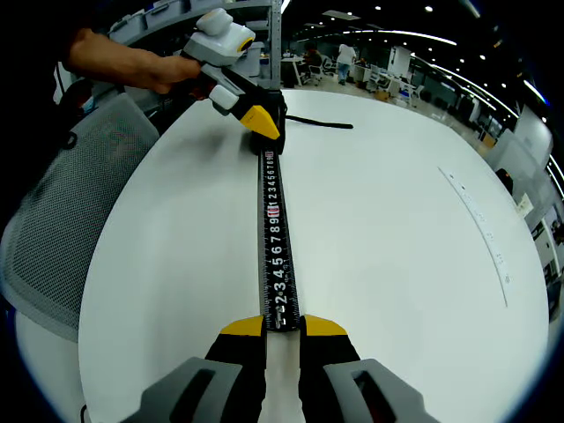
What's the 3D distance the spot at x=382, y=272 to the spot at x=299, y=290?
A: 0.04 meters B: 0.08 meters C: 0.02 meters
Answer:
B
Tell me the distance from the viewpoint to the spot at x=356, y=363.
A: 0.11 meters B: 0.05 meters
Answer:
B
What distance is the spot at x=134, y=305 from the camera at?
A: 0.02 meters B: 0.12 meters C: 0.07 meters D: 0.04 meters
Answer:
B
From the camera's point of view, is the spot at x=433, y=140 or the spot at x=299, y=290 farther away?
A: the spot at x=433, y=140 B: the spot at x=299, y=290
Answer:
A
Tell me: the spot at x=382, y=272 or the spot at x=204, y=167, which is nearer the camera?
A: the spot at x=382, y=272 B: the spot at x=204, y=167
Answer:
A
So how far away from us is the spot at x=243, y=300 in this picture?
A: 0.06 meters B: 0.14 meters C: 0.29 meters D: 0.03 meters
Answer:
B
